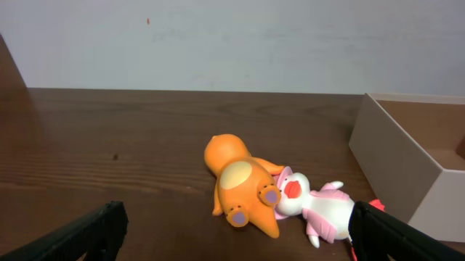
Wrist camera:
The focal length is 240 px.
When pixel columns are numbered from the left, which object has the smaller column index, the orange toy at (248, 194) or the white duck toy at (325, 206)? Format: JSON
=> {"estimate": "the orange toy"}
Which way could the white duck toy at (325, 206) slide in the image and risk hitting the orange toy at (248, 194), right or left? Format: JSON
=> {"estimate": "left"}
